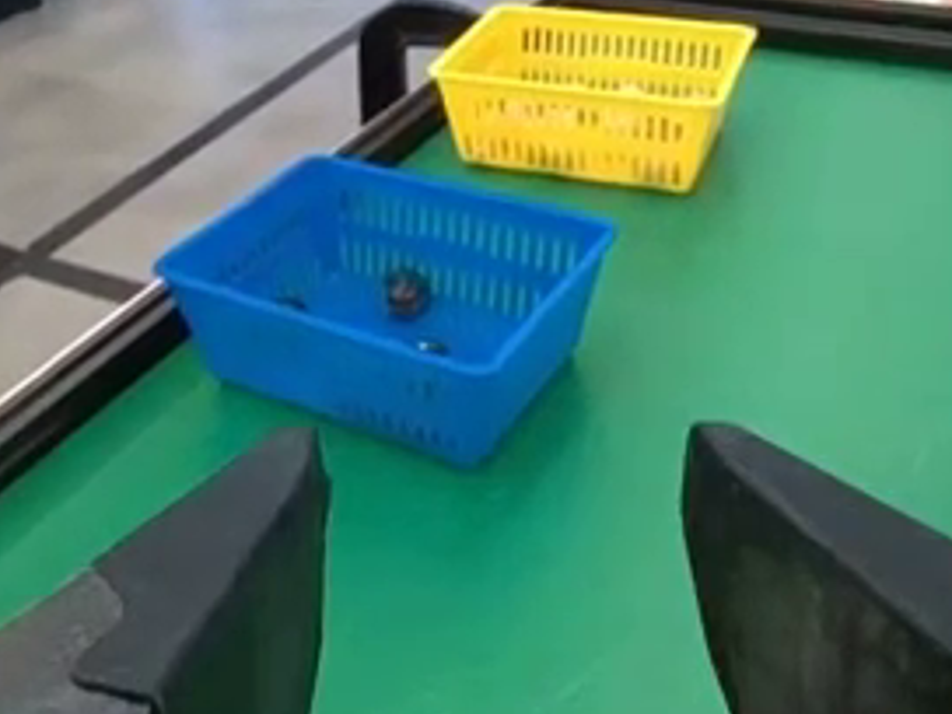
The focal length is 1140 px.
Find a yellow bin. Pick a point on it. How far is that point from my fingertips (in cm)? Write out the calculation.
Where the fingertips would meet: at (505, 482), depth ≈ 11.0 cm
Yellow bin: at (586, 96), depth ≈ 58.7 cm
Ahead = object depth - fingertip depth = 58.7 - 11.0 = 47.7 cm
Right of the fingertips ≈ 8.6 cm
Down from the fingertips ≈ -11.6 cm
Total distance = √(ahead² + right² + down²) = √(47.7² + 8.6² + (-11.6)²) = 49.8 cm
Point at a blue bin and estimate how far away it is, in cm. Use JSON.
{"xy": [425, 379], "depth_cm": 40.8}
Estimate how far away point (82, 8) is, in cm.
319.0
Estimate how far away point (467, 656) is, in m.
0.36
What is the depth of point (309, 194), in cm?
53.9
